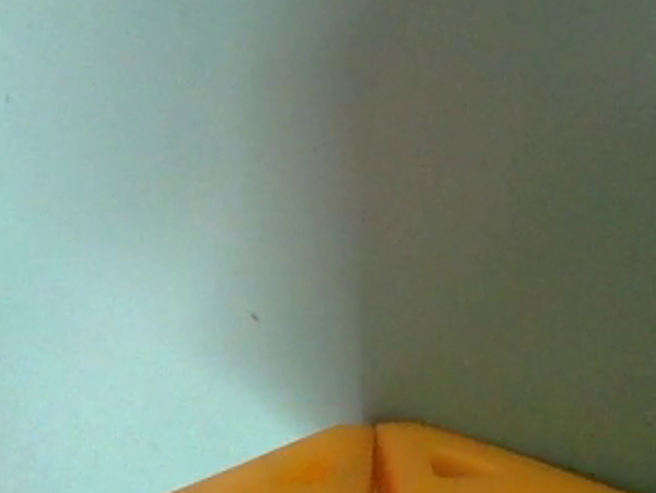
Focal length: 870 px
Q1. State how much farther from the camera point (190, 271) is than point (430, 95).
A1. Roughly 3.3 cm.

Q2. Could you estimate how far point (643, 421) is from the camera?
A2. Roughly 6.9 cm.

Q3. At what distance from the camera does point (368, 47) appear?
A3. Roughly 7.0 cm.

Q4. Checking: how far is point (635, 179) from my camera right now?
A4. Roughly 6.0 cm.

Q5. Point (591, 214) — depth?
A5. Roughly 6.3 cm.

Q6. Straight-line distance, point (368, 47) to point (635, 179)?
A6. Roughly 2.4 cm.

